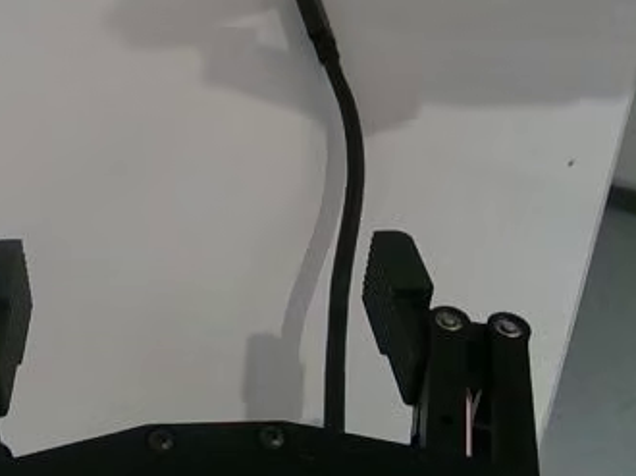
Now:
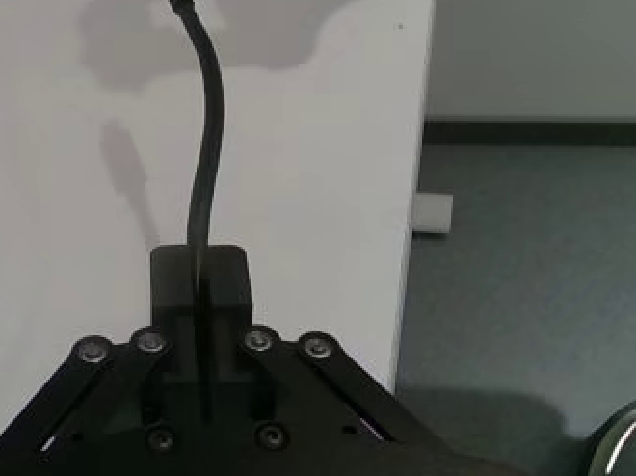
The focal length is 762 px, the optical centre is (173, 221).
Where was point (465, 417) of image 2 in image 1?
hidden
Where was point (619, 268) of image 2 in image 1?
[614, 357]
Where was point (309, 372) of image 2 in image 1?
on the gripper
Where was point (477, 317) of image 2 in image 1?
hidden
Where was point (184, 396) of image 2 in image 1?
moved
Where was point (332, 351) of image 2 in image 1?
on the gripper
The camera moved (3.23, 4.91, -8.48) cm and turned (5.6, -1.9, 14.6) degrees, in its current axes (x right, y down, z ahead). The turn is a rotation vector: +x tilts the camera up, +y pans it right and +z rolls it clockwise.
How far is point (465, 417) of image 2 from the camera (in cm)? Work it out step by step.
In image 1: hidden, so can't triangulate
Depth by eye: about 91.8 cm
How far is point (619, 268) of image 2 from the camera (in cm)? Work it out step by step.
In image 1: (614, 357)
Lens distortion: small
Corrected for the turn = (614, 357) rotated by (-5.6, 1.9, -14.6) degrees = (686, 314)
Shift in x = 686 - 619 = 67 px
Pixels from centre = 686 - 173 = 513 px
Depth = (focal length * move right - pixels from centre * move ahead) / shift = (762 * 3.23 - 513 * (-8.48)) / 67 = (2461.26 - (-4350.24)) / 67 = 6811.5 / 67 = 101.7 cm
